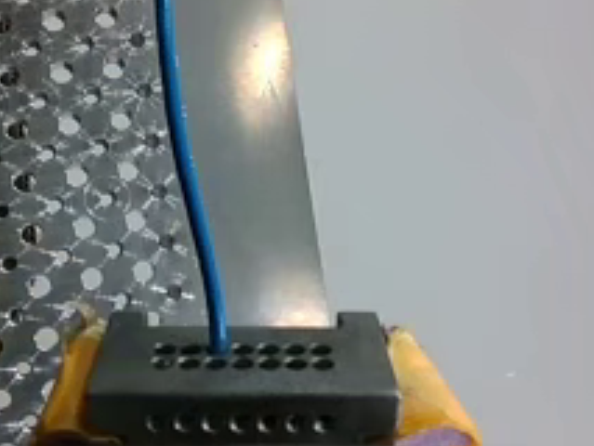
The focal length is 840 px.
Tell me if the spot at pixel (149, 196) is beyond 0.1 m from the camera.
yes
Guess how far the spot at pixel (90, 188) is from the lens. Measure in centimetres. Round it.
32
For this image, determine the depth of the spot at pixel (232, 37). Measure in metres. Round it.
0.34
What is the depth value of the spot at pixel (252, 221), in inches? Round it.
13
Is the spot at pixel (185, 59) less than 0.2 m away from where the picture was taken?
no
